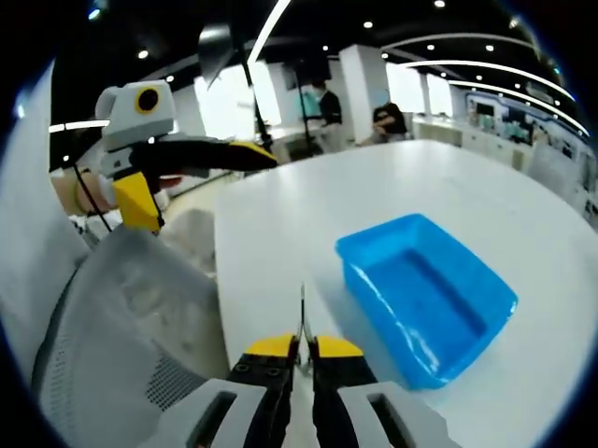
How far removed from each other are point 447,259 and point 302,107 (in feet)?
6.443

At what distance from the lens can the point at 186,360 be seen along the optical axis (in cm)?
16.4

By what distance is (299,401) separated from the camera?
12.5 cm

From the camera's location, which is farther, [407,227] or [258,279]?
[258,279]

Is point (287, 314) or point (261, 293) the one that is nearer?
point (287, 314)

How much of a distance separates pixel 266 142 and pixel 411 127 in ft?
8.237

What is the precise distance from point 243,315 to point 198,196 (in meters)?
3.719

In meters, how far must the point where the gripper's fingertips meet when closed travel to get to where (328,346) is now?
0.041

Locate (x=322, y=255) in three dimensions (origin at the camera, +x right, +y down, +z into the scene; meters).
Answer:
(0.029, 0.023, 0.274)

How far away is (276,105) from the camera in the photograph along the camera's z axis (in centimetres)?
340.8

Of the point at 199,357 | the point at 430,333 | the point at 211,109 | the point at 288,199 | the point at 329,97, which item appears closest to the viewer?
the point at 430,333

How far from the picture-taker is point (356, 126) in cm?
372.7

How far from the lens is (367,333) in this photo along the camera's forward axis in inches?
6.60

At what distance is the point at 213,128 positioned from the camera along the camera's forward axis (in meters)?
3.251

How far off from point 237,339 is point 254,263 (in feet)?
0.402

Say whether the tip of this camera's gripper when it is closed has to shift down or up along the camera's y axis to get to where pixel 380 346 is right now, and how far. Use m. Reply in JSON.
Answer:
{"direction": "down", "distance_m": 0.038}

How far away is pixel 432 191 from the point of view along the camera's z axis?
36.8cm

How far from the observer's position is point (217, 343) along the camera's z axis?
0.665 feet

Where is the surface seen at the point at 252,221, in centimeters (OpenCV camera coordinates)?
(-10.0, -3.5, 39.4)

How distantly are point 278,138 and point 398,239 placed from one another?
6.817ft

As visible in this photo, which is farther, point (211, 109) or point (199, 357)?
point (211, 109)

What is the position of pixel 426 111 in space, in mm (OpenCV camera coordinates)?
(3407, -3481, 3756)

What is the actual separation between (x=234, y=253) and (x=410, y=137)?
9.797 ft

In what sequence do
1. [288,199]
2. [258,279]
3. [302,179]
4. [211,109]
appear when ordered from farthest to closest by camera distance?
1. [211,109]
2. [302,179]
3. [288,199]
4. [258,279]

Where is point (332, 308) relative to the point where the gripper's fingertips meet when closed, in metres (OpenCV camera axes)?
(0.028, 0.013, 0.075)

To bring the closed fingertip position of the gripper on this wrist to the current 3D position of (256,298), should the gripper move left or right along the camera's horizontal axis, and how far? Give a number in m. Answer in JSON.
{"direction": "left", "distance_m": 0.060}

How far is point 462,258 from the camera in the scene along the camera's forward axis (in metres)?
0.157
